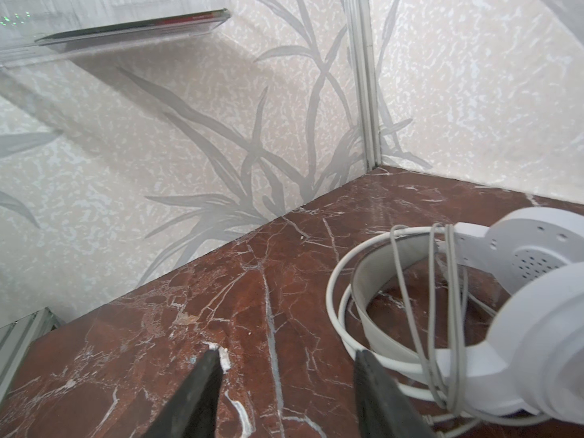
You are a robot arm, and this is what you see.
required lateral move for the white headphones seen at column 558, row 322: right
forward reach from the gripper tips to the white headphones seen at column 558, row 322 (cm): 3.9
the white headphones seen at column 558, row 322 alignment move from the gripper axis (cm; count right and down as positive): [14.8, 2.8]
